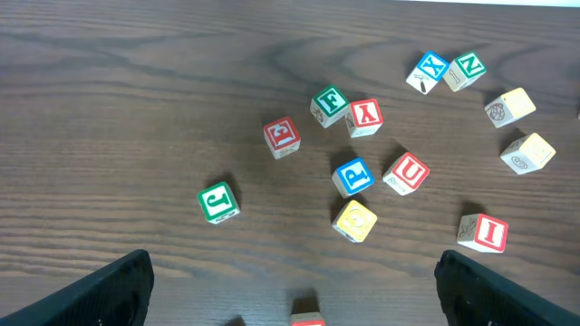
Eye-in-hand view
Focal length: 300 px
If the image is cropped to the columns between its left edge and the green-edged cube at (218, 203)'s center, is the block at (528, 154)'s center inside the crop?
no

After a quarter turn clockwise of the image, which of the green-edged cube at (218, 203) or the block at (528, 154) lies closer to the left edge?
the green-edged cube

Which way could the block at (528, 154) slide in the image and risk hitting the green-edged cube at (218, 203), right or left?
left

